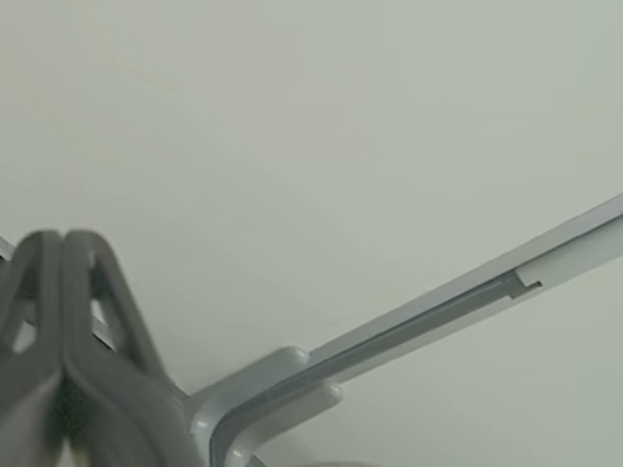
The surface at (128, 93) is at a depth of 28.2 inches.
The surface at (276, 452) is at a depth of 42.5 inches.
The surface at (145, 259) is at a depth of 33.2 inches.
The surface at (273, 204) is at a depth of 32.4 inches.
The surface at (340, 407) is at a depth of 40.9 inches.
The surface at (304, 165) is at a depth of 31.5 inches.
